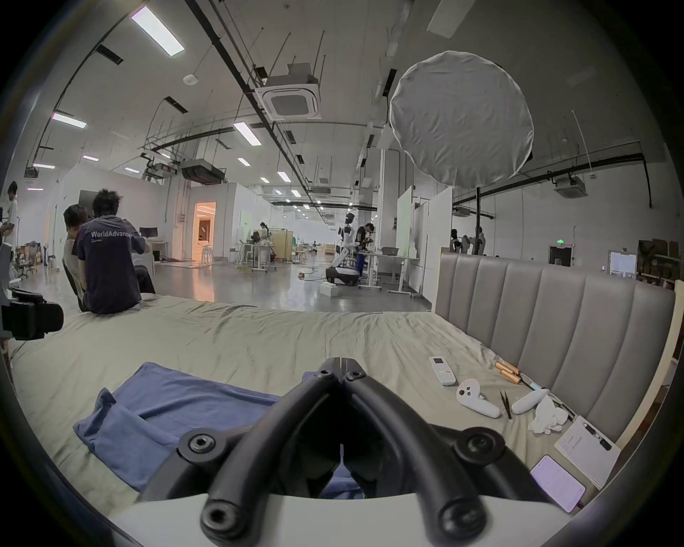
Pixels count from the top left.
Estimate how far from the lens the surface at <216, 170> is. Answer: Close to 552.2 cm.
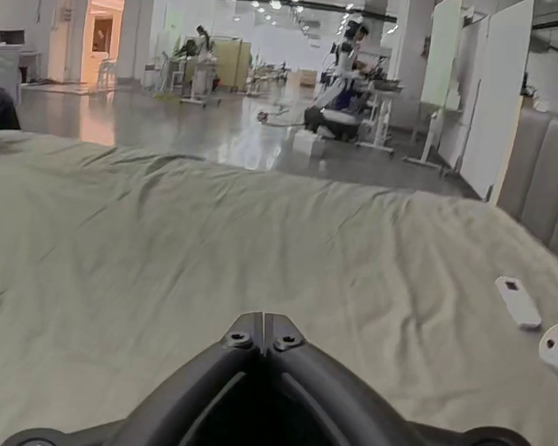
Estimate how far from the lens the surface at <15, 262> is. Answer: Close to 40.1 cm.
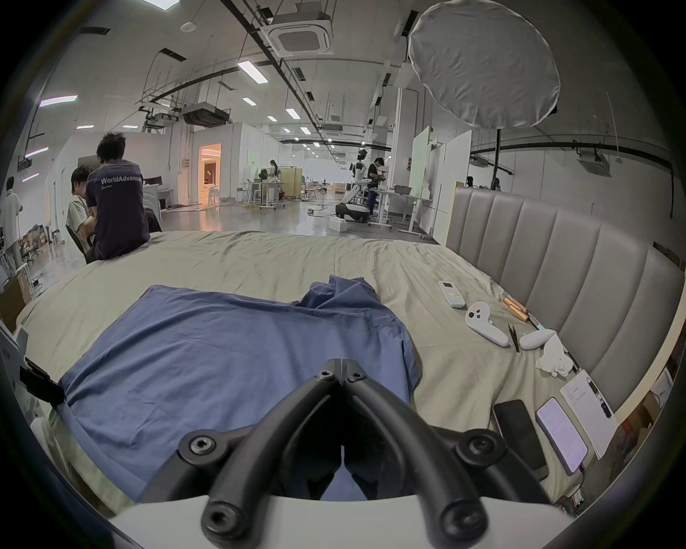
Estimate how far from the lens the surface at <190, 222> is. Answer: Close to 366.1 cm.
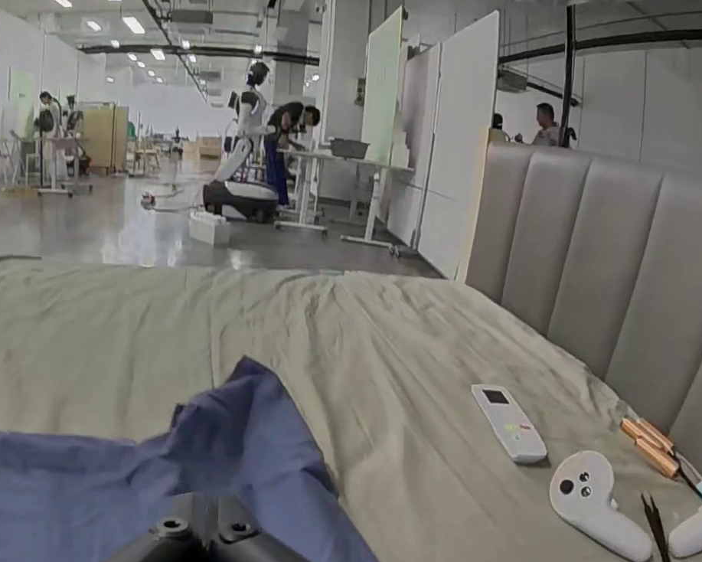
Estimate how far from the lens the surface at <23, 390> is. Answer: Close to 34.4 cm.
